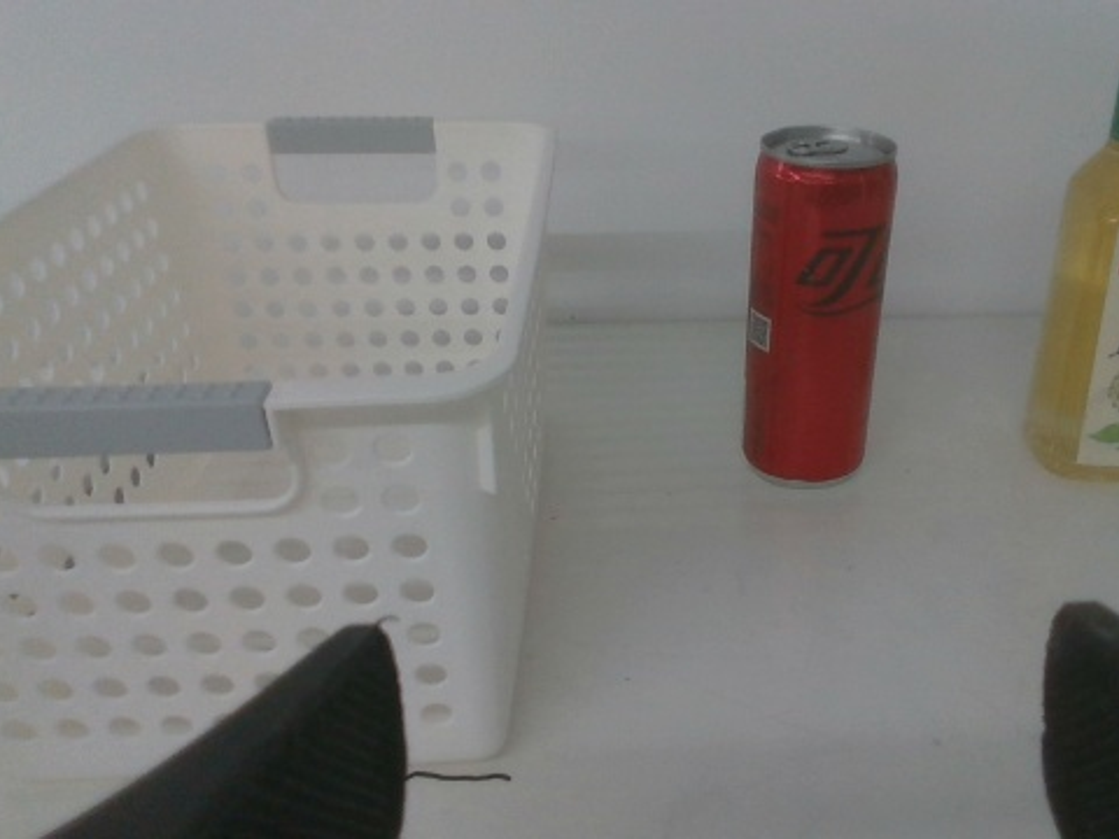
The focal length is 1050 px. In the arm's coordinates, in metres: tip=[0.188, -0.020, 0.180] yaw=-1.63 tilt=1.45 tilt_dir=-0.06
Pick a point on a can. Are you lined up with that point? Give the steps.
Can: at (819, 304)
Going straight down, the gripper lands: below the picture
Offset right in the picture ≈ 0.049 m
Offset up in the picture ≈ 0.293 m
Picture right, in the arm's axes = (cos(yaw), sin(yaw)) = (cos(-1.63), sin(-1.63)) = (-0.059, -0.998)
Picture up, in the arm's axes = (-sin(yaw), cos(yaw)) = (0.998, -0.059)
Move = offset right · picture right + offset up · picture up = 0.049 · (-0.059, -0.998) + 0.293 · (0.998, -0.059) = (0.290, -0.066) m
Target = tip + move = (0.188, -0.020) + (0.290, -0.066) = (0.478, -0.086) m
Length of the move = √(0.290² + (-0.066)²) = 0.297 m
Lined up (within 0.02 m)? 0.297 ≥ 0.02, so no
